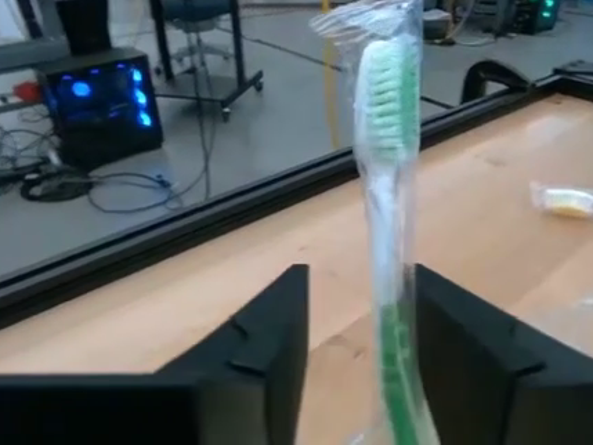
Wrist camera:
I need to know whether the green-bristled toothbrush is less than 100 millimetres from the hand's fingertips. yes
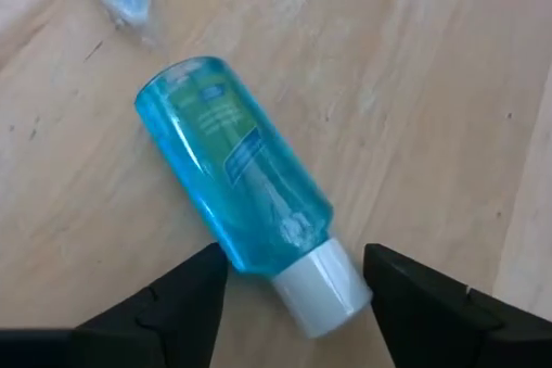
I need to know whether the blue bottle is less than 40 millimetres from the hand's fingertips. yes
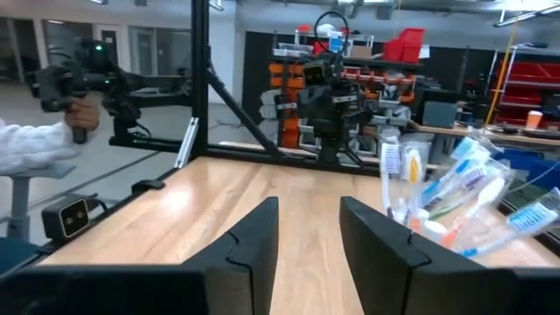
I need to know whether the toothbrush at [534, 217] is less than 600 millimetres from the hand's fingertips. yes
